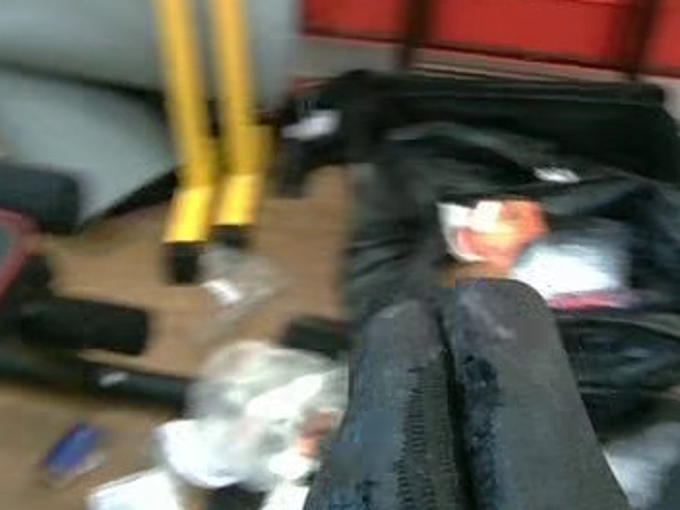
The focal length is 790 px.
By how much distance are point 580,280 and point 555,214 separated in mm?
99

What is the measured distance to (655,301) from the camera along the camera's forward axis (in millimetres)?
1009

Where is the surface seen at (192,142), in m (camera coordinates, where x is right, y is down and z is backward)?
(-0.235, -0.186, -1.296)

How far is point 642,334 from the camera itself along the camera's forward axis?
942 mm

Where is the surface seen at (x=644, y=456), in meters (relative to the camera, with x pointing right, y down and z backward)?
(0.397, 0.260, -0.999)

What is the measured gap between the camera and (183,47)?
1.173 meters

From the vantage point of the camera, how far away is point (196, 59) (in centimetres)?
125.4

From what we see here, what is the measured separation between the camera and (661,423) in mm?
1023

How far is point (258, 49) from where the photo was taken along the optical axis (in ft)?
4.159

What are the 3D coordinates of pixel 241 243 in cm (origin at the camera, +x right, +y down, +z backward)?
(-15.4, -2.1, -129.5)

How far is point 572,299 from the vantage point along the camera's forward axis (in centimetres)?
102.8

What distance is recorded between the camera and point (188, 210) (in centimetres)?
131.0

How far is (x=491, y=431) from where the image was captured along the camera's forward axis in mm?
72

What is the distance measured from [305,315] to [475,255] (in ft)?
0.945

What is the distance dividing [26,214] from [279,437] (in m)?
0.484
